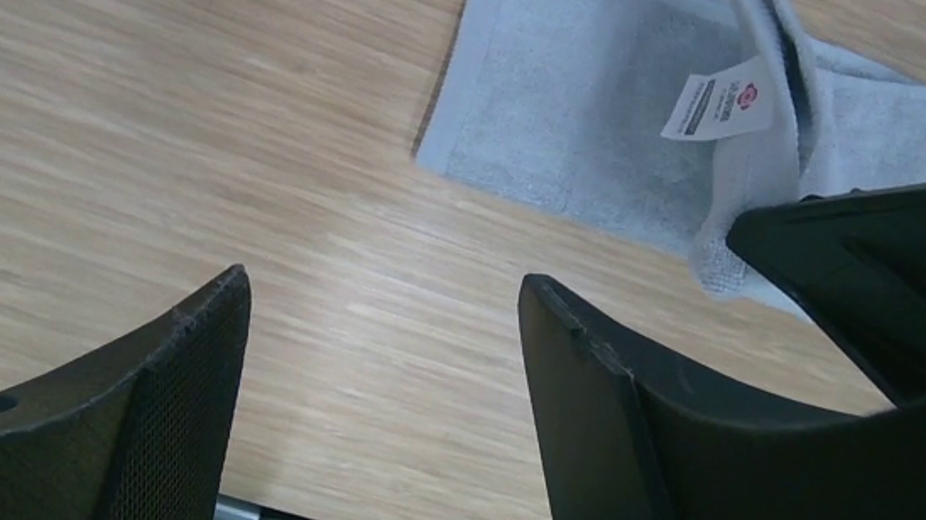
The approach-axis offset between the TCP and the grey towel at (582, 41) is 18.2 cm.
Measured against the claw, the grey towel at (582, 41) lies right.
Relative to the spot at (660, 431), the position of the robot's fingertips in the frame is higher.
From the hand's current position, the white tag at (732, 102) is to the right.
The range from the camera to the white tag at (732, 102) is 24.0 cm.
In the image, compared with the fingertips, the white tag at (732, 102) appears higher.
